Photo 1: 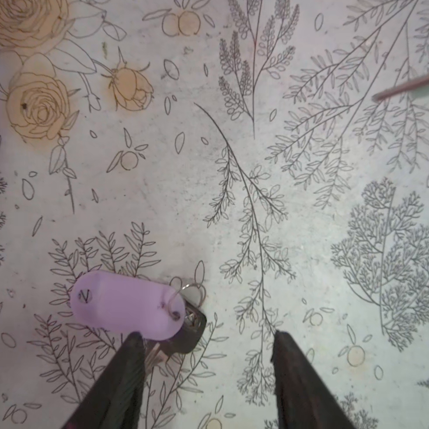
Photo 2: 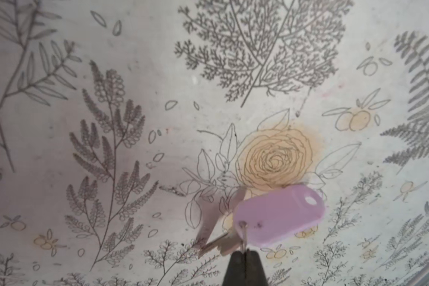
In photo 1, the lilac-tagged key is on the left.
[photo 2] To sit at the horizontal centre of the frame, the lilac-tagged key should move left.
